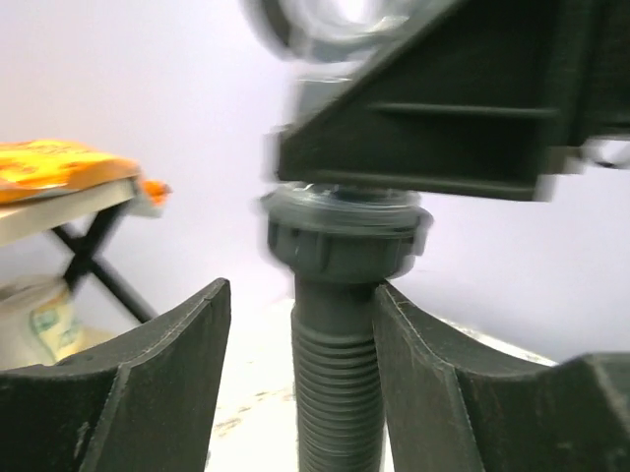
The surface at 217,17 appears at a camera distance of 0.68 m.
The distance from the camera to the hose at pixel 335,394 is 0.16 m.
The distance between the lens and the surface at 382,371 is 0.14 m.
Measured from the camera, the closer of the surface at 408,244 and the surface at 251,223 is the surface at 408,244.
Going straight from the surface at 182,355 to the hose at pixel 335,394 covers 0.08 m.
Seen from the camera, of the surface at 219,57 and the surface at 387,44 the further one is the surface at 219,57.
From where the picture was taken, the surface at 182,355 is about 0.11 m away.
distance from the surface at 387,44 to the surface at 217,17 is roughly 0.70 m
